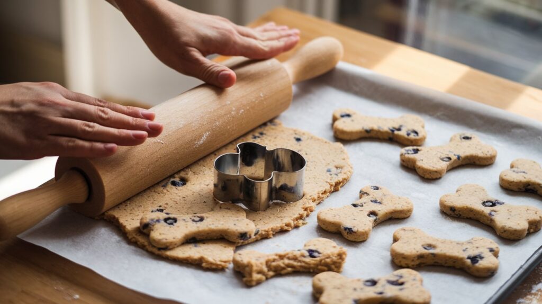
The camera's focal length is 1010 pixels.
### From this vantage point, how far off is the unbaked dog biscuit at [198, 226]? Answer in cm.
~85.3 centimeters.

### What's the depth to the rolled out dough at [201, 196]? Answer in cm.
~90.9 centimeters.

### which of the bone shaped biscuit at [370, 288] and the metal cookie cutter at [258, 176] does the camera see from farther away
The metal cookie cutter.

### Give me the direct distance from the unbaked dog biscuit at [198, 226] to the metal cookie cutter at [258, 176]. Answer in cm.
~11.7 centimeters.

### Which is nearer in depth, the rolling pin handle at [314, 59] or the point at [426, 186]?
The point at [426, 186].

### What is the depth value of the point at [489, 134]? Answer in cm.
~104.6 centimeters.

### The point at [133, 247] — depth? Answer in cm.
~85.1 centimeters.

### The point at [466, 164] — depth? Answer in cm.
~99.0 centimeters.

